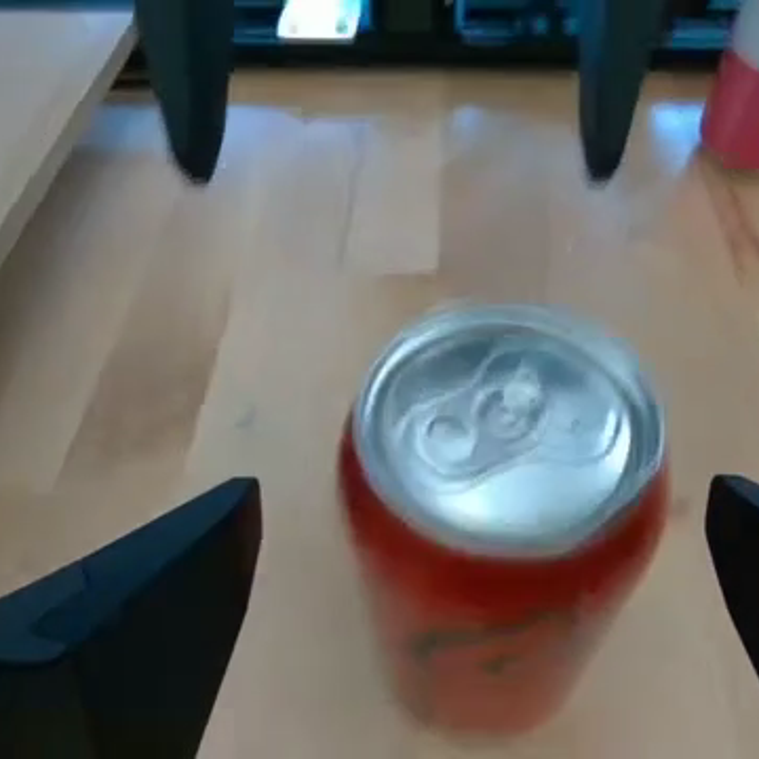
Tapping the silver lid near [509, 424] on its right edge sends it which way, away from the centre or toward the centre of the image?
Answer:
toward the centre
If you ran np.flipud on the photo, which side would the silver lid appear on, left or right?
Answer:
right
